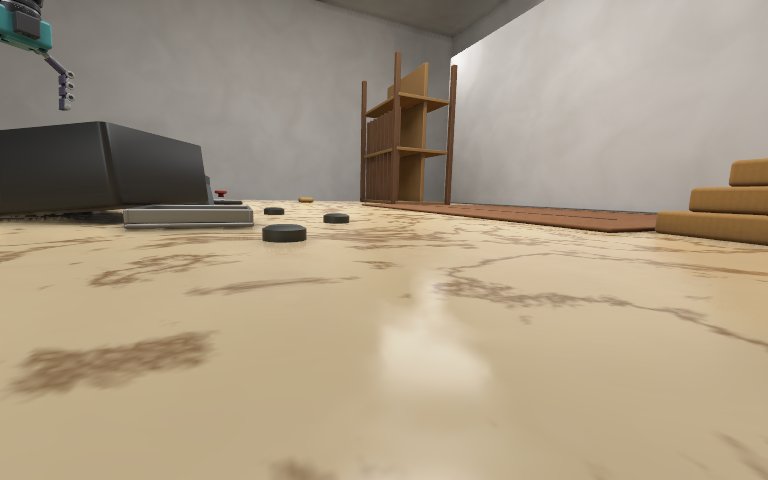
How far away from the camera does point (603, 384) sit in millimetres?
109

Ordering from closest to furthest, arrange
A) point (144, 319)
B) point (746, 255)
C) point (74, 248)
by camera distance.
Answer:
point (144, 319)
point (74, 248)
point (746, 255)

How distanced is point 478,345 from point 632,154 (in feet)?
7.222

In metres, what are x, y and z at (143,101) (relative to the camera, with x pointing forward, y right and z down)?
(2.916, -2.180, -1.255)

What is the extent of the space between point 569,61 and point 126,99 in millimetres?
3591

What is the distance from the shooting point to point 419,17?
367.1 cm

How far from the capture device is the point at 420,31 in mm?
3932

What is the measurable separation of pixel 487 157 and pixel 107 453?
301.8 centimetres

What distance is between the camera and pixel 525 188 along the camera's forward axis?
246.6cm

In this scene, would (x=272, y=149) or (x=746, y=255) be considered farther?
(x=272, y=149)

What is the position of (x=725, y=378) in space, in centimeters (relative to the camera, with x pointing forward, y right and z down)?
(11.4, 12.1, 4.9)

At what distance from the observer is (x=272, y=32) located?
10.727 ft

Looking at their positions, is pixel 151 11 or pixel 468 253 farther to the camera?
pixel 151 11

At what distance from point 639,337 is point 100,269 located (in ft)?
1.141

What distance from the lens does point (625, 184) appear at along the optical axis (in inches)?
72.17

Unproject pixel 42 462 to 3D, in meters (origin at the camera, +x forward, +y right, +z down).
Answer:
(0.072, -0.077, 0.050)

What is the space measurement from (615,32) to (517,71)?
2.355ft

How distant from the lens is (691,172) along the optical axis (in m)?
1.566

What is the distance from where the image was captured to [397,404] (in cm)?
9.6

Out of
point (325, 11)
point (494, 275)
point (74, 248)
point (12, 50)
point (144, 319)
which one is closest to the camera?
point (144, 319)

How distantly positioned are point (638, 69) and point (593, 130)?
356 mm

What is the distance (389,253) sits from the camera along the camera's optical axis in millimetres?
344

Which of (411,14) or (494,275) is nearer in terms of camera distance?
(494,275)
